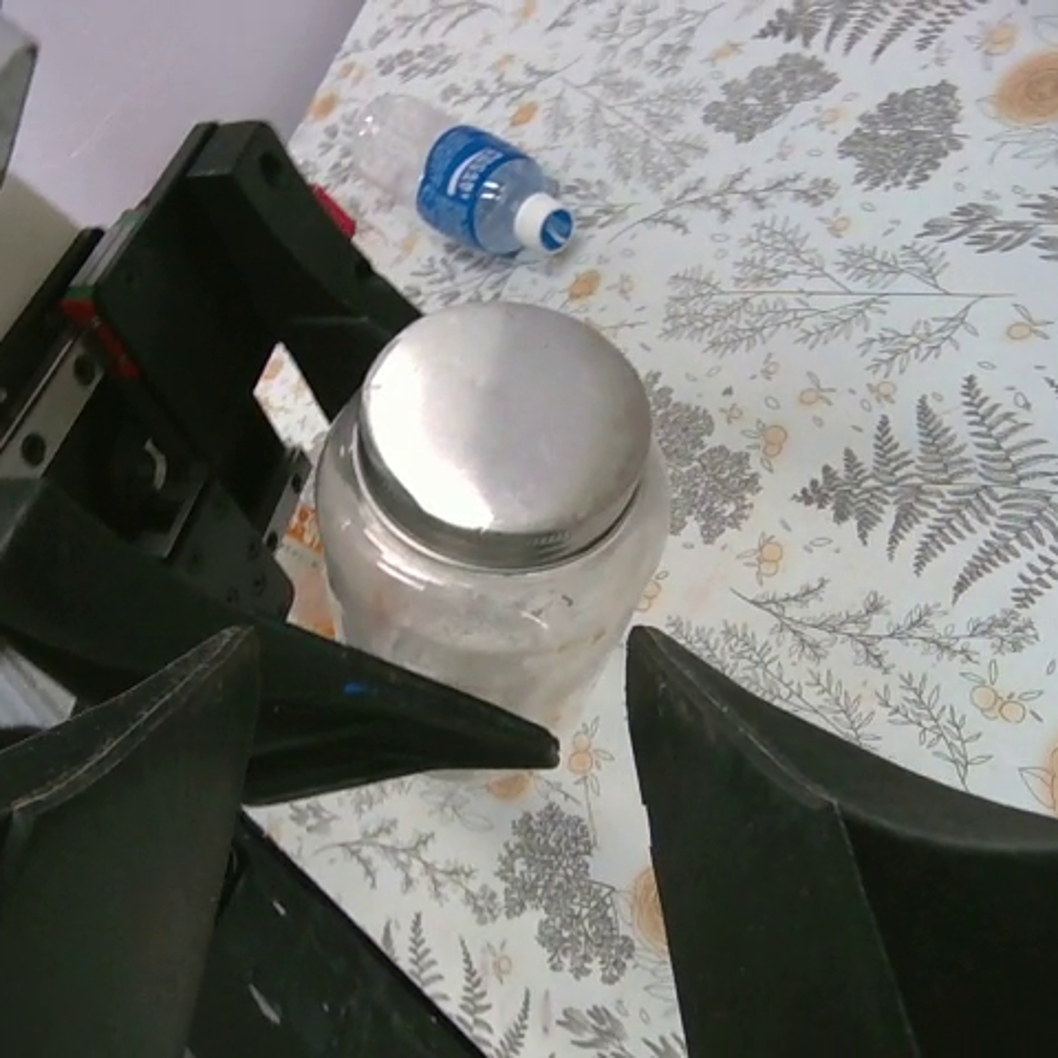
how far apart the blue-labelled bottle at pixel <474, 186> and the silver cap at pixel <503, 413>
A: 5.4 in
B: 16.4 in
C: 9.4 in
D: 3.1 in
-> B: 16.4 in
How wide is the silver cap from the gripper's point of view?
A: 2.0 in
B: 3.3 in
-> A: 2.0 in
When you look at this photo, can you tell me which of the two, the blue-labelled bottle or the silver cap, is positioned farther away from the camera that took it?
A: the blue-labelled bottle
B: the silver cap
-> A: the blue-labelled bottle
